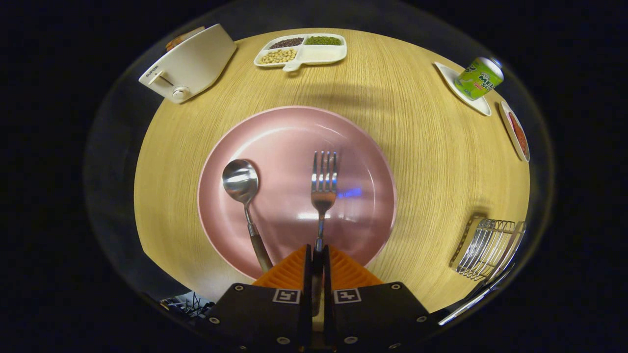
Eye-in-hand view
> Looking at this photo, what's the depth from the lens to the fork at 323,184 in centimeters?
Around 15.7 centimeters.
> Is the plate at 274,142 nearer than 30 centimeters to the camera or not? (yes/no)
Yes.
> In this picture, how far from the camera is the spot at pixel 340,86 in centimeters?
Its depth is about 18.2 centimeters.
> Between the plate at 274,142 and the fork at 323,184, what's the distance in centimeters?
I'd say 7.6 centimeters.
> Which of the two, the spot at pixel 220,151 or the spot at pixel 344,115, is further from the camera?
The spot at pixel 344,115.
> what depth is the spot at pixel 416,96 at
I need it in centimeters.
About 17.3 centimeters.
